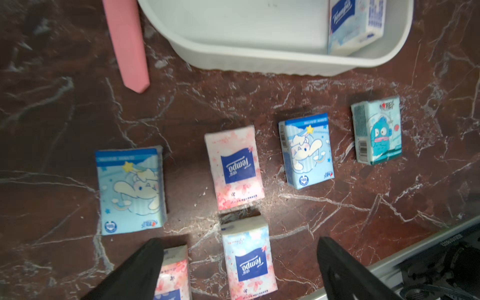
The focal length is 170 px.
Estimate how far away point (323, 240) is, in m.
0.091
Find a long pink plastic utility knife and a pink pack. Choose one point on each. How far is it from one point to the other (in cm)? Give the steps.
Long pink plastic utility knife: pixel (117, 20), depth: about 16.0 cm
Pink pack: pixel (230, 145), depth: about 16.8 cm
Gap across the image: about 15.5 cm
Depth gap = 16.8 - 16.0 = 0.8 cm
Straight-line distance = sqrt(gap across the image^2 + depth gap^2) = sqrt(15.5^2 + 0.8^2) = 15.5 cm
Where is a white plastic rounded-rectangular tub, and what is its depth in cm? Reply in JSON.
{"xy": [250, 35], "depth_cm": 19.2}
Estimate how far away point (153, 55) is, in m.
0.177
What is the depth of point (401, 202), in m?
0.256
